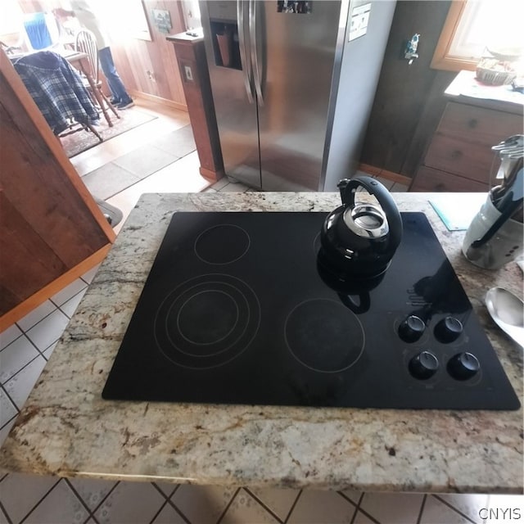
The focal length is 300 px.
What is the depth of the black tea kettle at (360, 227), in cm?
65.4
